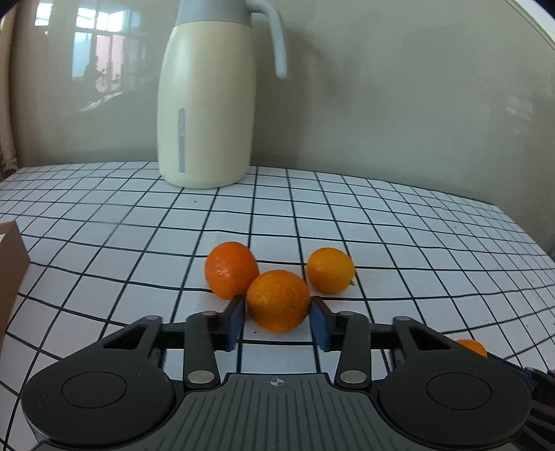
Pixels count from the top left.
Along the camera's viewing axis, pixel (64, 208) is 250 mm out.
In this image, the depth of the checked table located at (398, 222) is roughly 312 mm.
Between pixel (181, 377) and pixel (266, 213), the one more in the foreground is pixel (181, 377).
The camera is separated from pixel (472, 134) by 404 mm.
